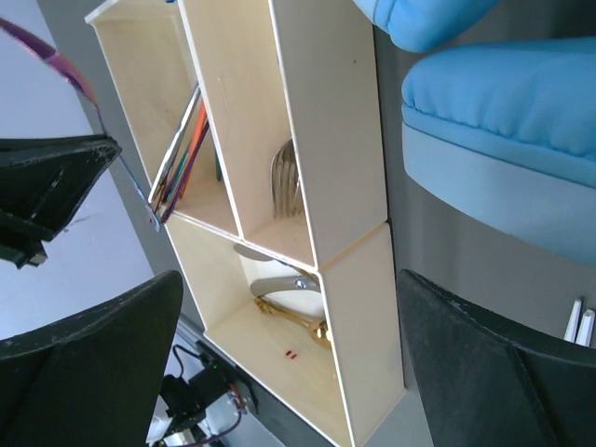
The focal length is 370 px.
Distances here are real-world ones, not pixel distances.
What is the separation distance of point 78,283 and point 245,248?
22.93 inches

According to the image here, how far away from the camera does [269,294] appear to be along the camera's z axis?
16.55 inches

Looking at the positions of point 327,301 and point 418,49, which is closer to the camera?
point 418,49

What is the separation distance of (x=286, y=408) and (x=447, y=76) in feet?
1.81

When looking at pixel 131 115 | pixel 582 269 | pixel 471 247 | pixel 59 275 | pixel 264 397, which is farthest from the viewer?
pixel 59 275

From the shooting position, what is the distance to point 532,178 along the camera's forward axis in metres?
0.09

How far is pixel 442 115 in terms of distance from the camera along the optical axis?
0.348ft

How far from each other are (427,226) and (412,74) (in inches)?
5.05

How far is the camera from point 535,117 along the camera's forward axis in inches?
3.21

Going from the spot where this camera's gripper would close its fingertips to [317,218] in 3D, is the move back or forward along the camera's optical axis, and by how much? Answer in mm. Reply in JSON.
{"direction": "forward", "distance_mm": 45}

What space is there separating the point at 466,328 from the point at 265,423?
66.0 cm

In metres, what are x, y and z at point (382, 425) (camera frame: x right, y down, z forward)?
(0.086, 0.202, 0.368)

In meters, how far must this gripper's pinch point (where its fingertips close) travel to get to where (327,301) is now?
0.07

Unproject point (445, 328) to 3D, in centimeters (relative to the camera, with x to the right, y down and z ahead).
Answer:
(4.2, 2.9, 10.2)

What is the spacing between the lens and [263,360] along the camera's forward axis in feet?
1.21

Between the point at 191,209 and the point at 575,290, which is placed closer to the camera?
the point at 575,290

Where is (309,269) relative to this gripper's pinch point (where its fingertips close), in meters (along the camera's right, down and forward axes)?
(0.010, 0.004, 0.059)

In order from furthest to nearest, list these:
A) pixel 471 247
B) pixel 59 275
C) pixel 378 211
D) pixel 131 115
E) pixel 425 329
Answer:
pixel 59 275, pixel 131 115, pixel 378 211, pixel 471 247, pixel 425 329

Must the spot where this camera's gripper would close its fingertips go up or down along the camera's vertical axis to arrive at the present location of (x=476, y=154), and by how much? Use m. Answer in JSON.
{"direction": "up", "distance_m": 0.040}

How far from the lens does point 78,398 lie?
78mm

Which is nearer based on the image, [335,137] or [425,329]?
[425,329]

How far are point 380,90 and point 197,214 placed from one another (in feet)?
0.59

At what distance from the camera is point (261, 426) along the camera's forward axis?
2.253 ft

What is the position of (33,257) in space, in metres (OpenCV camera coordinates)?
(-0.182, 0.021, 0.248)

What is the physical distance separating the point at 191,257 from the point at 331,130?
0.847 ft

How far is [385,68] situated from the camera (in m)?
0.20

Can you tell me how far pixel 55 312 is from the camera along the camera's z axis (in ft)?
2.54
